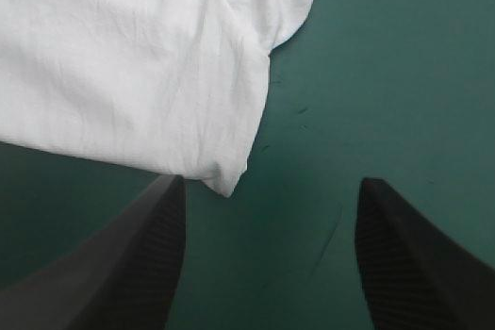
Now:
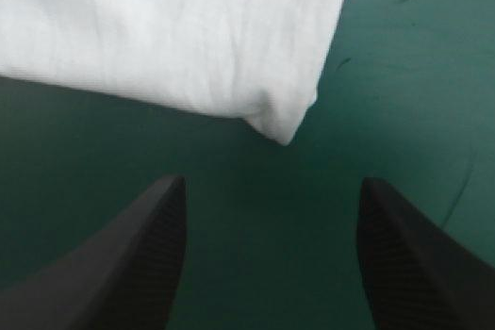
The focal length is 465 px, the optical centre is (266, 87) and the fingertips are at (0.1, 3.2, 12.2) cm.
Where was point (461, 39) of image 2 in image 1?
[332, 136]
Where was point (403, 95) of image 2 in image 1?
[298, 168]
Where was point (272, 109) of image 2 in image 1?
[220, 174]
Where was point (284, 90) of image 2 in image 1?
[228, 163]
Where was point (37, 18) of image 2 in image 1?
[72, 115]
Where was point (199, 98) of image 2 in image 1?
[176, 167]
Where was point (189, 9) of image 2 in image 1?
[173, 114]
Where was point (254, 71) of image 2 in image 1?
[210, 151]
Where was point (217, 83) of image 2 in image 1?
[188, 158]
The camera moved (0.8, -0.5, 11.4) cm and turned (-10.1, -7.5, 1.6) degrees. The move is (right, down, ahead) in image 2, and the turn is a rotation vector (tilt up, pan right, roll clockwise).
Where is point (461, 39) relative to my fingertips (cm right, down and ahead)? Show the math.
Match in image 1: (332, 136)
Lens distortion: small
Corrected for the turn = (332, 136) rotated by (10.1, 7.5, -1.6) degrees = (396, 51)
Disparity in x = 396 - 461 = -65 px
Pixels from centre = 396 - 266 = 130 px
Depth = (focal length * move right - pixels from centre * move ahead) / disparity = (465 * 0.8 - 130 * 11.4) / (-65) = (372 - 1482) / (-65) = -1110 / (-65) = 17.1 cm
Right of the camera = (x - centre x) * depth / focal length = (461 - 266) * 17.1 / 465 = 7.2 cm
Down from the camera = (y - centre y) * depth / focal length = (39 - 87) * 17.1 / 465 = -1.8 cm
Offset = (right, down, depth) - fingertips = (7.2, -1.8, 17.1) - (0.1, 3.2, 12.2) = (7.1, -5.0, 4.9) cm
Between the fingers? no
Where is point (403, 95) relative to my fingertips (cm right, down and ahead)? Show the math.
Match in image 1: (298, 168)
Lens distortion: small
Corrected for the turn = (298, 168) rotated by (10.1, 7.5, -1.6) degrees = (360, 84)
Disparity in x = 360 - 403 = -43 px
Pixels from centre = 360 - 266 = 94 px
Depth = (focal length * move right - pixels from centre * move ahead) / disparity = (465 * 0.8 - 94 * 11.4) / (-43) = (372 - 1071.6) / (-43) = -699.6 / (-43) = 16.3 cm
Right of the camera = (x - centre x) * depth / focal length = (403 - 266) * 16.3 / 465 = 4.8 cm
Down from the camera = (y - centre y) * depth / focal length = (95 - 87) * 16.3 / 465 = 0.3 cm
Offset = (right, down, depth) - fingertips = (4.8, 0.3, 16.3) - (0.1, 3.2, 12.2) = (4.7, -2.9, 4.1) cm
Between the fingers? no
